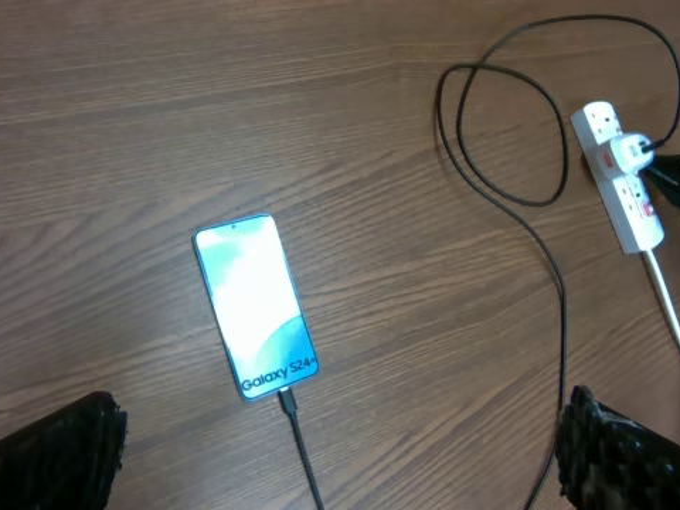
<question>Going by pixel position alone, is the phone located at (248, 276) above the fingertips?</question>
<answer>Yes.</answer>
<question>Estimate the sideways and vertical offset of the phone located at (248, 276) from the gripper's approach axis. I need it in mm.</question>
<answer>91 millimeters to the left / 130 millimeters down.</answer>
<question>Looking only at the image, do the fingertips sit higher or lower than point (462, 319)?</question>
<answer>Lower.</answer>
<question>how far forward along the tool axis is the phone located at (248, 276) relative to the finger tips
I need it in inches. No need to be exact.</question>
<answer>~12 inches.</answer>
